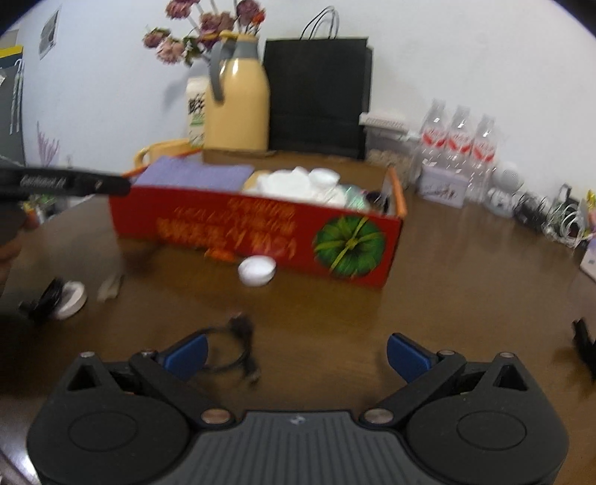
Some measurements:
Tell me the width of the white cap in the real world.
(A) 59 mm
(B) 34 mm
B
